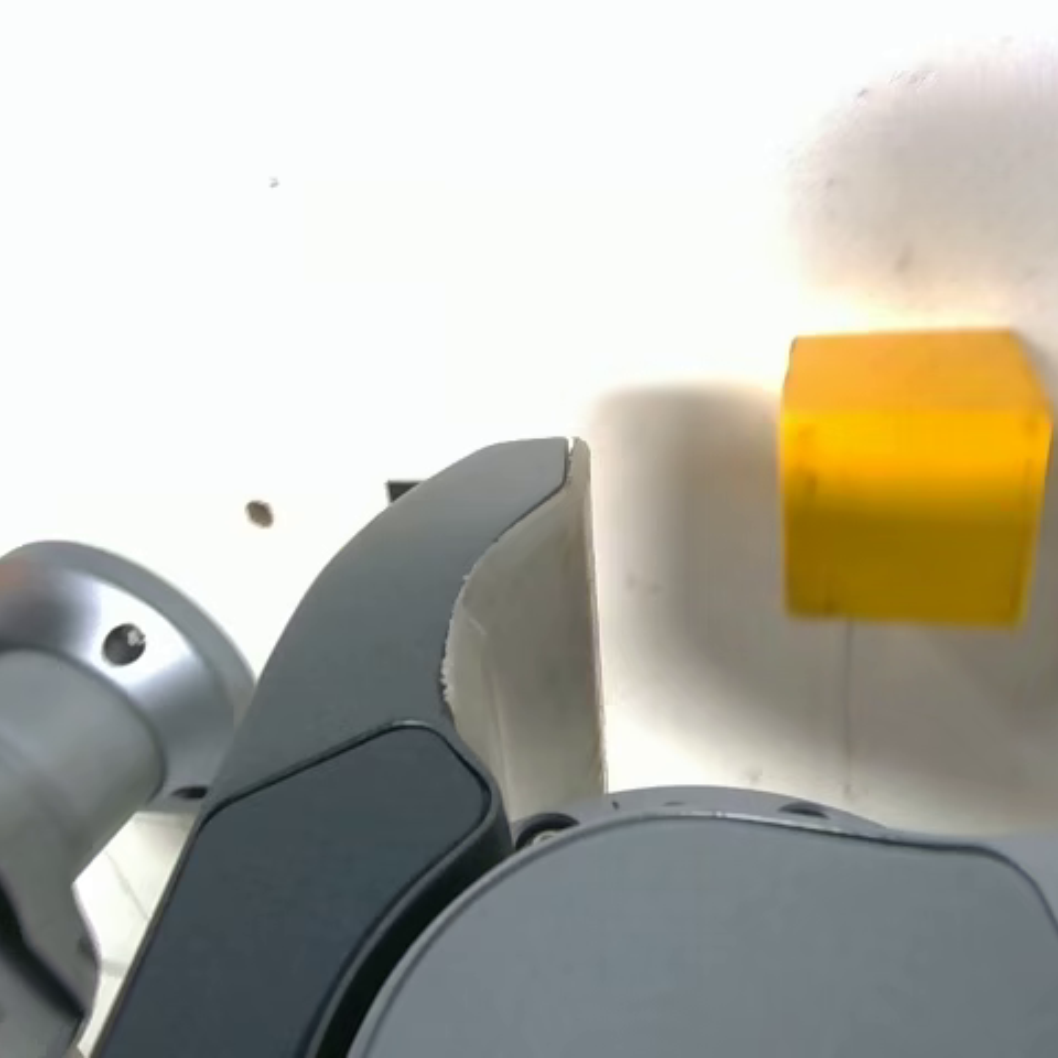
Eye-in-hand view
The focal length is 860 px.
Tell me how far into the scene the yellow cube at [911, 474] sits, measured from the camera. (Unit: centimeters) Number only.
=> 13.9
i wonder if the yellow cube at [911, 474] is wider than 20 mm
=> yes
